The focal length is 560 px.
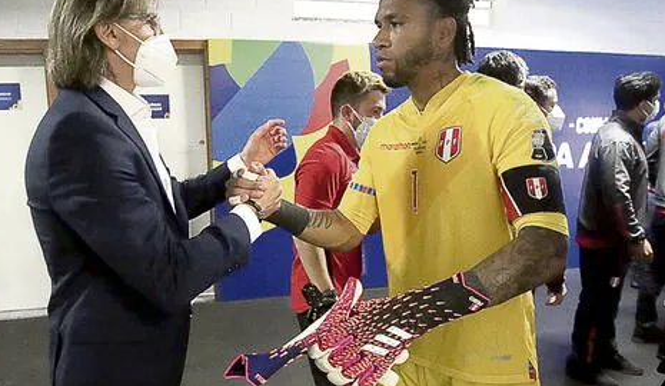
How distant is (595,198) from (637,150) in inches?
11.9

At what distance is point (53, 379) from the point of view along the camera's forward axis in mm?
1114

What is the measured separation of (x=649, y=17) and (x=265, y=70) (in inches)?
147

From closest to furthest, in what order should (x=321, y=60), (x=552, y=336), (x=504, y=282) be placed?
1. (x=504, y=282)
2. (x=552, y=336)
3. (x=321, y=60)

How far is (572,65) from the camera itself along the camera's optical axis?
495 centimetres

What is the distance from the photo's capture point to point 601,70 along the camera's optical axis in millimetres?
5033

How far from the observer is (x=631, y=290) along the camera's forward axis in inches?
183

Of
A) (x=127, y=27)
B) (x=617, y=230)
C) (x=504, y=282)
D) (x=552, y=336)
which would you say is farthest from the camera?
(x=552, y=336)

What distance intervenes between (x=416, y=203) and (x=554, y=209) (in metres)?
0.33

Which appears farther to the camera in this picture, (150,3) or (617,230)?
(617,230)

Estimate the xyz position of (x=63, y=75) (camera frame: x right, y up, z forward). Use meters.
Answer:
(-0.54, 0.23, 1.13)

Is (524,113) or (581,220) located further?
(581,220)

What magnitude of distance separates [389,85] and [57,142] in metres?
0.75

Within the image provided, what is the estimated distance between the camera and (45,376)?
3.11m

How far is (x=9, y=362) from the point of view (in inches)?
130

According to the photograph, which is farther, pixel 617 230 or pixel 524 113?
pixel 617 230

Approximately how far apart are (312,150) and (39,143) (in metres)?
1.14

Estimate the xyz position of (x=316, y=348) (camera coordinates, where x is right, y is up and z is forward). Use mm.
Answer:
(-30, -293, 1046)

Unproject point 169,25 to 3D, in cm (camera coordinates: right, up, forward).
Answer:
(-118, 121, 411)

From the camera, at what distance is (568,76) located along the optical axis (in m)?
4.94

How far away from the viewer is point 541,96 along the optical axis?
9.68ft

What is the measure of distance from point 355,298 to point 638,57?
501 centimetres

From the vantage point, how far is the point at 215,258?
1.10 m
